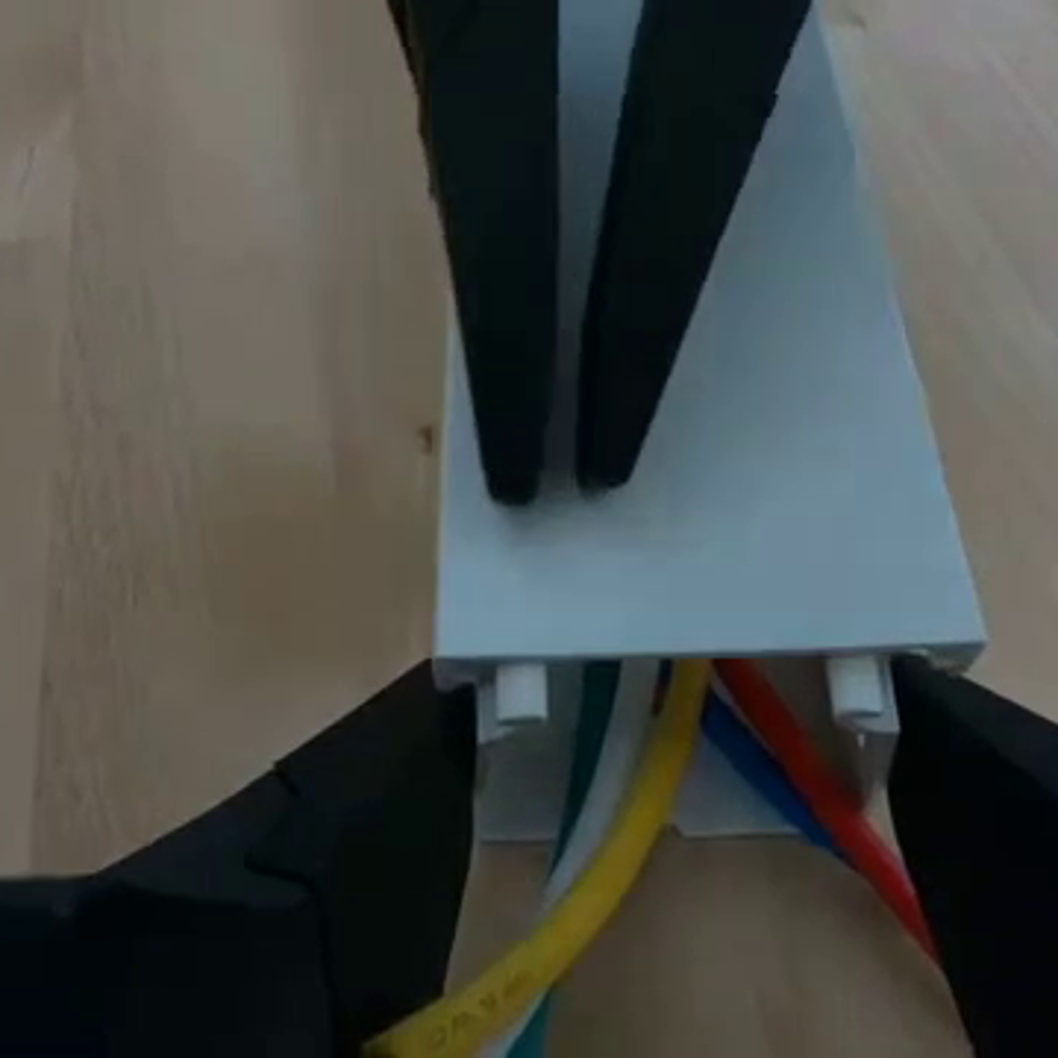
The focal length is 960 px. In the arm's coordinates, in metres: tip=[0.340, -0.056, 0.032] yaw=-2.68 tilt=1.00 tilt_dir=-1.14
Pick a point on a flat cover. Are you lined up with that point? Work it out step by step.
Flat cover: pixel (750, 442)
Going straight down, the gripper lands at: (676, 698)
Offset right in the picture: about 0.007 m
Offset up in the picture: about 0.020 m
Picture right, in the arm's axes = (cos(yaw), sin(yaw)) = (cos(-2.68), sin(-2.68)) = (-0.895, -0.445)
Picture up, in the arm's axes = (-sin(yaw), cos(yaw)) = (0.445, -0.895)
Move = offset right * picture right + offset up * picture up = 0.007 * (-0.895, -0.445) + 0.020 * (0.445, -0.895) = (0.003, -0.021) m
Goal = tip + move = (0.340, -0.056) + (0.003, -0.021) = (0.343, -0.077) m
Distance to move = sqrt(0.003^2 + (-0.021)^2) = 0.021 m
Lined up (within 0.02 m)? 0.021 >= 0.02, so no
